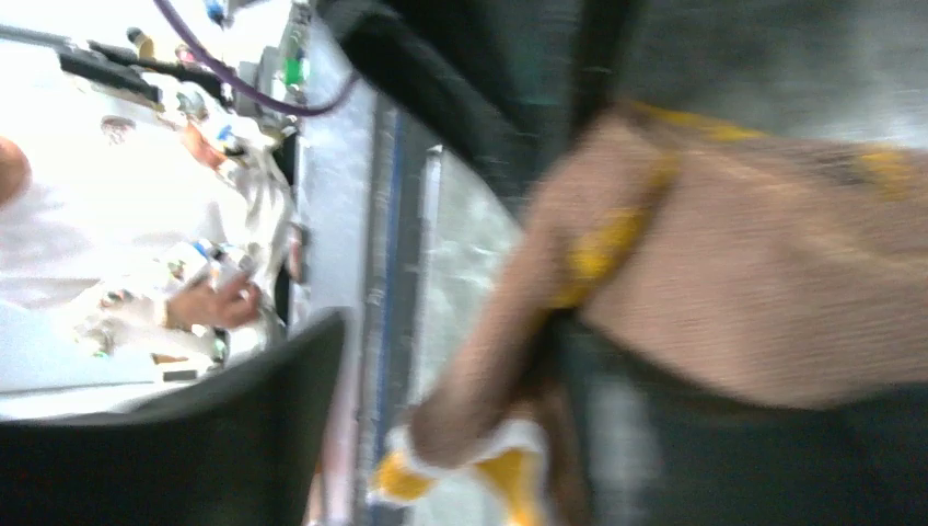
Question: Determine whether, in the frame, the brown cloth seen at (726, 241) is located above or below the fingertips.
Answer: above

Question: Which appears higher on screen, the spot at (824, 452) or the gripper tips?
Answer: the gripper tips

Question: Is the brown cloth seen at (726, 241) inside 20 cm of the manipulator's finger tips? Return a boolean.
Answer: true

